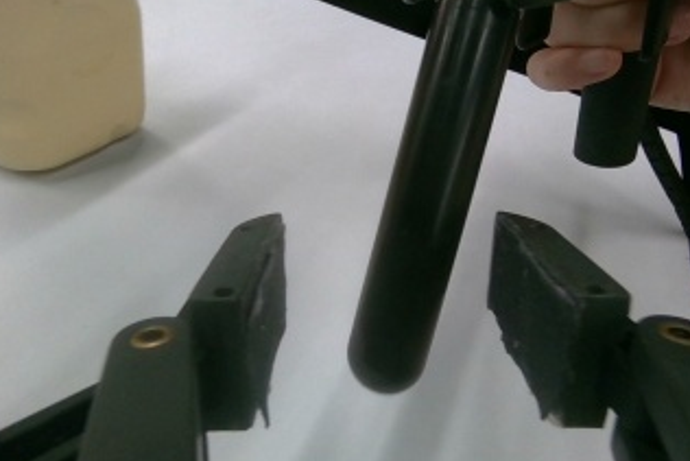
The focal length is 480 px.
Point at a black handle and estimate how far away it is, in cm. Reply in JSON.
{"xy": [470, 40], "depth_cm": 8.5}
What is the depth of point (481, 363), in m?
0.197
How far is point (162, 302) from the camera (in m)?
0.186
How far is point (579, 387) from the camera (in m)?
0.075
